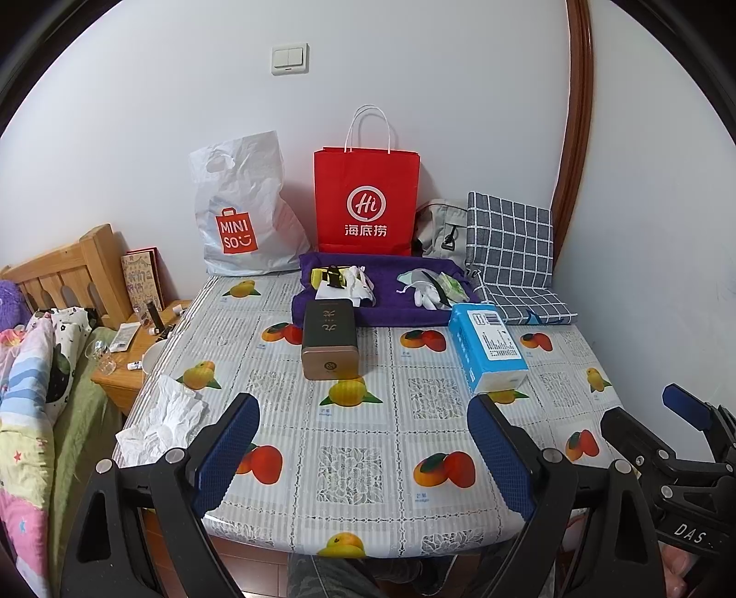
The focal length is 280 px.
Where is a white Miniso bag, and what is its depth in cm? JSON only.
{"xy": [251, 233], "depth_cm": 53.0}
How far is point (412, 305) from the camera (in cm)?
56.3
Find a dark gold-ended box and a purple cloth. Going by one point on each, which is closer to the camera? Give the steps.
Dark gold-ended box: at (330, 356), depth ≈ 38.9 cm
Purple cloth: at (382, 267), depth ≈ 65.6 cm
Comparison: 38.9 < 65.6
Answer: dark gold-ended box
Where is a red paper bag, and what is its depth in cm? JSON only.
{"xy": [364, 190], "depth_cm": 57.1}
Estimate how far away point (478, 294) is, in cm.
56.1
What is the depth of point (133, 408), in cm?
33.3
